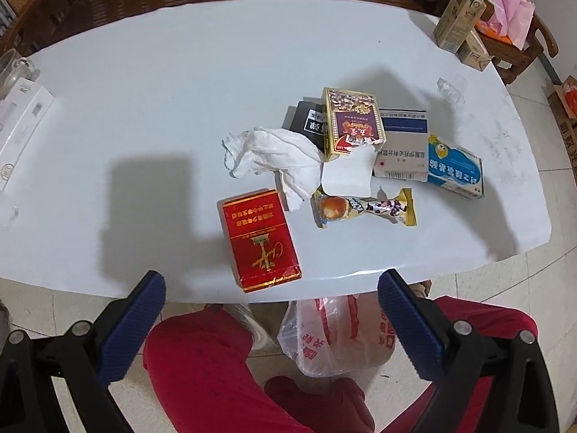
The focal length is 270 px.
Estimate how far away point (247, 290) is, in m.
0.225
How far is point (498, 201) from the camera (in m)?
0.273
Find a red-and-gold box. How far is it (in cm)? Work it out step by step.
Position in the image: (259, 238)
Opposite edges: (246, 194), (272, 286)
Apparent span = √((272 - 246)² + (286 - 194)²) = 96 px
True span ≈ 8.8 cm
Distance = focal length × true span / apparent span = 270 × 8.8 / 96 = 24.8 cm
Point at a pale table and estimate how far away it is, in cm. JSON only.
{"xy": [143, 101], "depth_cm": 31.0}
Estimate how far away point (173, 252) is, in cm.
25.9
